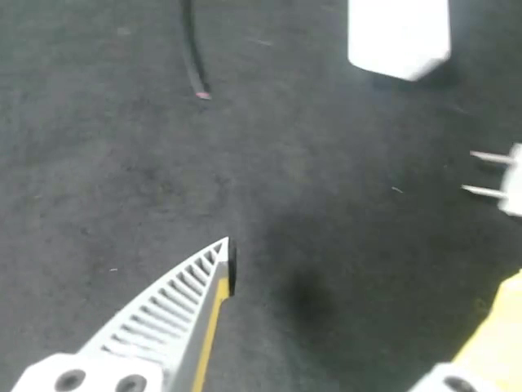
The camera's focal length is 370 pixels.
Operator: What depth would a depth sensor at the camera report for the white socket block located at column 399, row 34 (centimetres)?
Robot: roughly 14.2 centimeters
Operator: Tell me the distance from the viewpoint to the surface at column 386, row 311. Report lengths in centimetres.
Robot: roughly 14.1 centimeters
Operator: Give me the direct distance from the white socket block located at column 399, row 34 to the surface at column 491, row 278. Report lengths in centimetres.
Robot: roughly 9.7 centimeters
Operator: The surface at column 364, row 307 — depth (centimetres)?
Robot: roughly 14.2 centimeters
